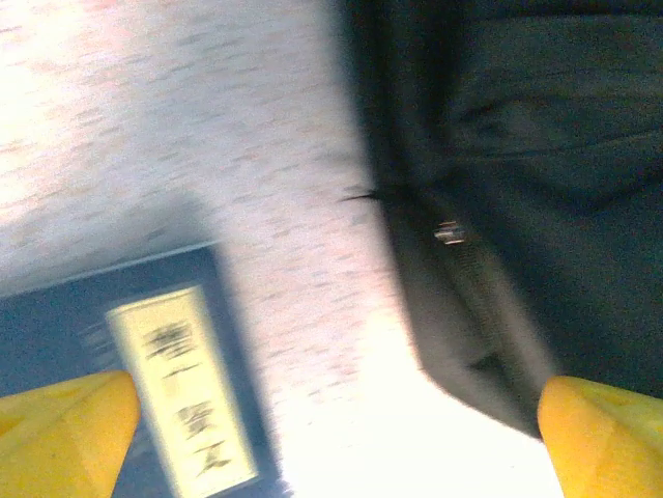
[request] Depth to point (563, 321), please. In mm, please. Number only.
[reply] 192
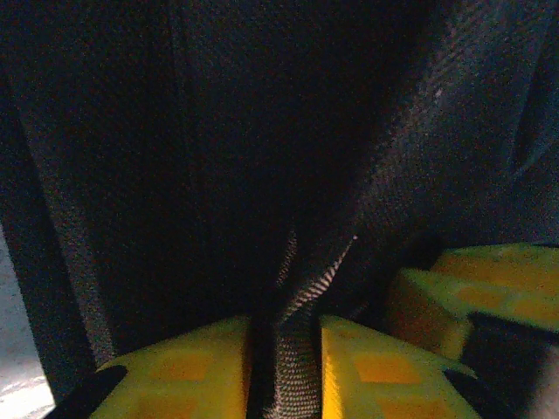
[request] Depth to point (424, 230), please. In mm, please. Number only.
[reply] 102
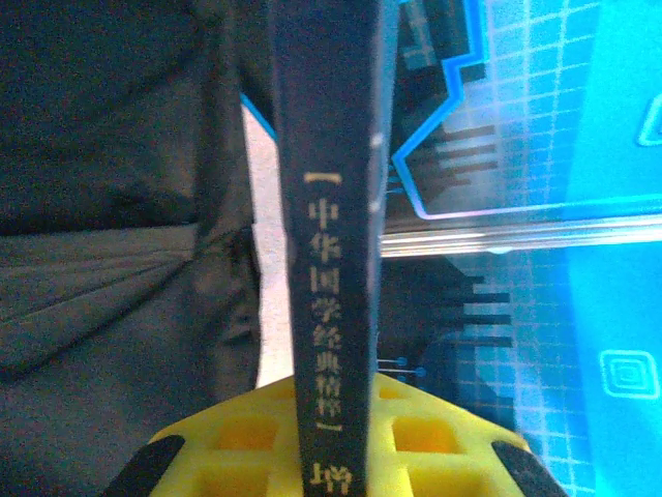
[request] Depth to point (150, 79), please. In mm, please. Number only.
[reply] 259
